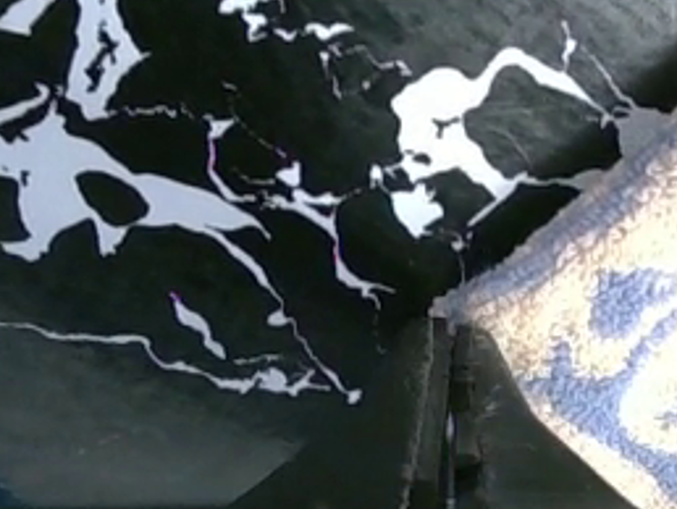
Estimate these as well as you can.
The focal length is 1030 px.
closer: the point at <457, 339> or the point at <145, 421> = point at <457, 339>
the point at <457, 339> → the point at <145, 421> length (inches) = 2
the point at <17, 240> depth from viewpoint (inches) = 6
